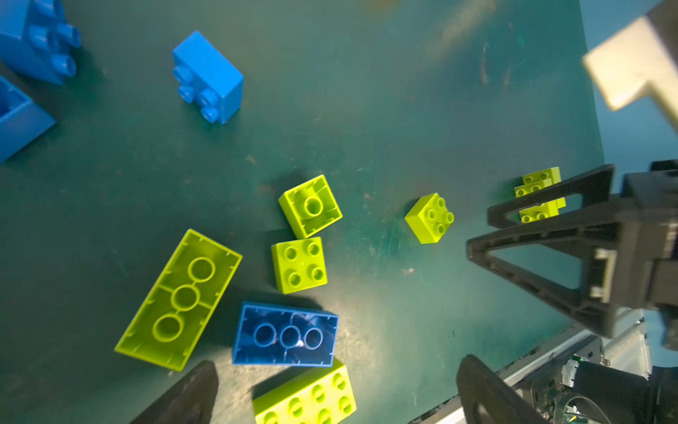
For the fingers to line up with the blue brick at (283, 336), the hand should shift 0.032 m to the left.
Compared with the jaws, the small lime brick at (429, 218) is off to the right.
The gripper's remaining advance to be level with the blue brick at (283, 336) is 0.049 m.
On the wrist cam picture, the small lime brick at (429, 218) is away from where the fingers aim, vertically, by 0.002 m up.
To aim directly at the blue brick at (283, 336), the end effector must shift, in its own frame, down.
